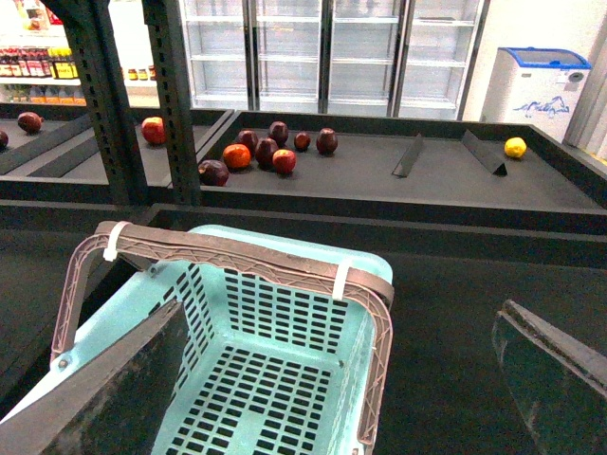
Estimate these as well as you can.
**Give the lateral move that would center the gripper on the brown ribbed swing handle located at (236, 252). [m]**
left by 0.063

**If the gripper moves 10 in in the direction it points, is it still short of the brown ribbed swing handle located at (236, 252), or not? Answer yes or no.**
No.

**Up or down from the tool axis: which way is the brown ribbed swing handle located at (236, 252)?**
down

